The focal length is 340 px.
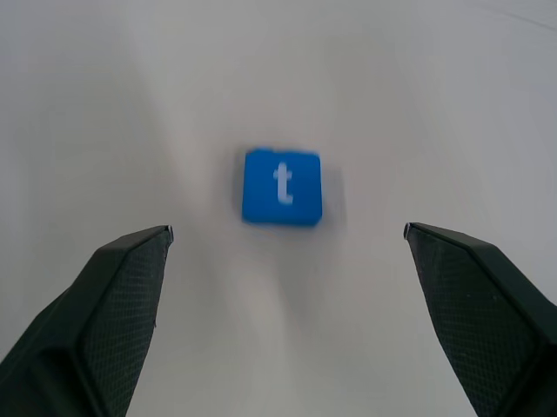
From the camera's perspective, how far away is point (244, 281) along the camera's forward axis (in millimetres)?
140

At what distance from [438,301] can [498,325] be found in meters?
0.021

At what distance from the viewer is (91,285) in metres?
0.064

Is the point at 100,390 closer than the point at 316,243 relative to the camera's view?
Yes

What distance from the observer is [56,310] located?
60 millimetres

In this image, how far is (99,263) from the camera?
0.070m

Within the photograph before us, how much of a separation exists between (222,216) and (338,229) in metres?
0.051

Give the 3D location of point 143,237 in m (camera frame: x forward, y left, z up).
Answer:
(0.087, 0.033, -0.007)

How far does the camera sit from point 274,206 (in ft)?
0.483

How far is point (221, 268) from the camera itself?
0.140m

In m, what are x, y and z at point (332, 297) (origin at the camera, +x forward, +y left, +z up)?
(0.139, -0.024, -0.036)

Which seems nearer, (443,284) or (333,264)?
(443,284)

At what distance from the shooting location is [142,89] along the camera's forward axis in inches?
6.81

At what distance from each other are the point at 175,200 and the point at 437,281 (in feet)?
0.357

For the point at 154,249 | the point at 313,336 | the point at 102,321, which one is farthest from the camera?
the point at 313,336

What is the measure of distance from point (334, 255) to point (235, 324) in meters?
0.050

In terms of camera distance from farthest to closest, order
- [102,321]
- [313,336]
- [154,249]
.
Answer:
[313,336], [154,249], [102,321]

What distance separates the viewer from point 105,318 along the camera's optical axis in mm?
62

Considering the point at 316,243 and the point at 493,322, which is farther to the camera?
the point at 316,243

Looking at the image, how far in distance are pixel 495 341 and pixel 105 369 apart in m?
0.072

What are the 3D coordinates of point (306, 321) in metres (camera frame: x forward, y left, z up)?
(0.134, -0.013, -0.044)

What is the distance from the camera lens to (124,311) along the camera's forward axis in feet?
0.226
